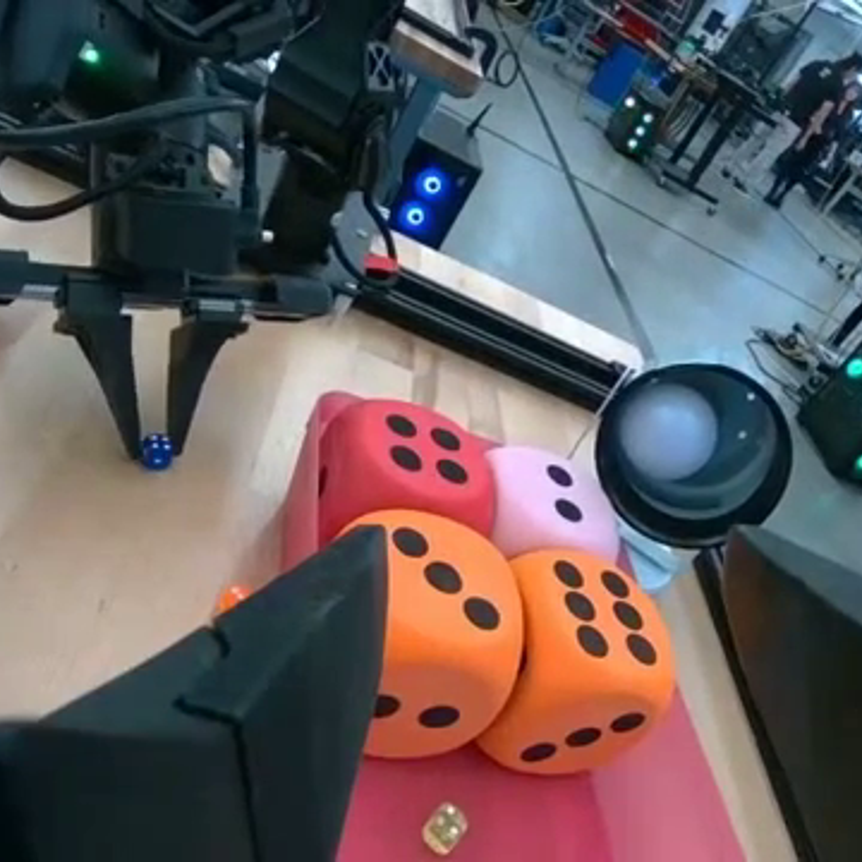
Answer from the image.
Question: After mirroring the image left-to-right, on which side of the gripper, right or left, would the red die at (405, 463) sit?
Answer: right

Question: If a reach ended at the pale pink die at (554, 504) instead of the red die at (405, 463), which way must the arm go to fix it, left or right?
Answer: left

